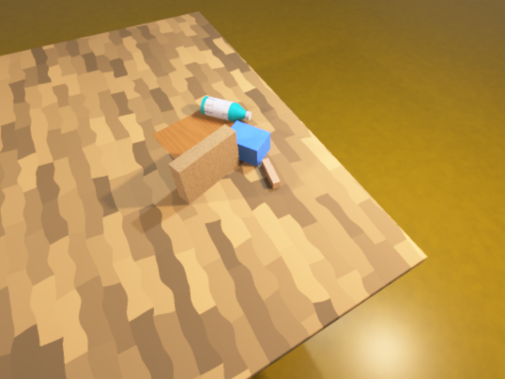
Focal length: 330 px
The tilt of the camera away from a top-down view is 36 degrees.
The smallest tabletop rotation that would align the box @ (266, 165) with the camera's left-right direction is 71 degrees.
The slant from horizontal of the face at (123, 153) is 0 degrees.
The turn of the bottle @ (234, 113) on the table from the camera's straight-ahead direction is 65 degrees.
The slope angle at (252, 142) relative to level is 1 degree.
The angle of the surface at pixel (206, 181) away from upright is 0 degrees.
